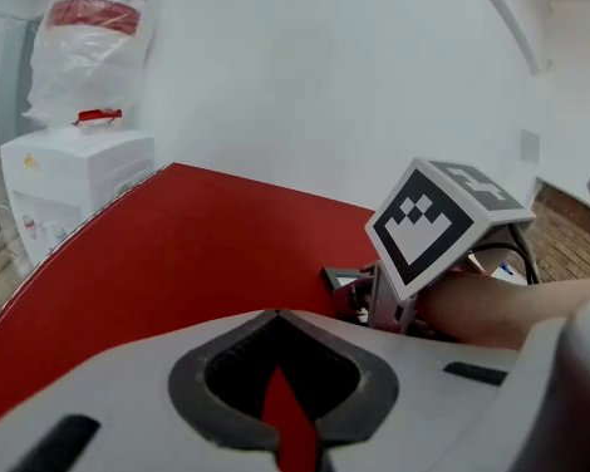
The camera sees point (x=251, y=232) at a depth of 33 centimeters.
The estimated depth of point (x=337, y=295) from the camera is 23 centimeters.
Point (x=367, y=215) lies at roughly 66 centimeters from the camera.
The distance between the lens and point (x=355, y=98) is 51 centimeters.
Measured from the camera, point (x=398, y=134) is 61 centimeters away.
